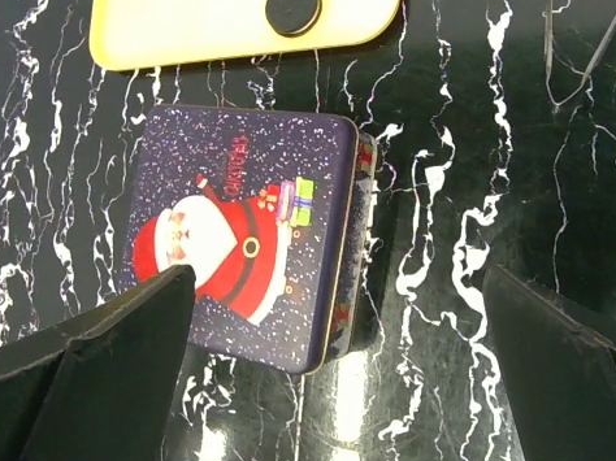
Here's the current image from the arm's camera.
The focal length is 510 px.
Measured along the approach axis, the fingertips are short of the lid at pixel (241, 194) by 14.9 cm.
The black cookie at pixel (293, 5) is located 31.2 cm from the end effector's fingertips.
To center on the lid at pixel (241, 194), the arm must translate left.
